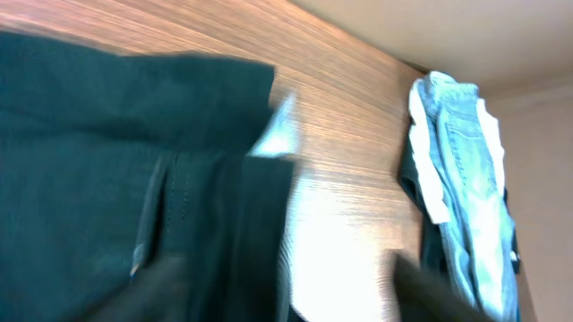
What is the distance between the camera and the spot at (50, 242)? 17.5 cm
What's the range from the camera to the spot at (456, 257)? 40.4 cm
For this image, determine the depth of the spot at (491, 33). 45.2 cm
Estimate the distance between the camera and the spot at (327, 191). 33.4 cm
Quick sanity check: the spot at (45, 194) more than 14 cm out from the camera? Yep
What depth does the camera see the spot at (322, 299) at? 29.4 cm
Depth of the spot at (227, 29) from the viewer? 30.1 cm
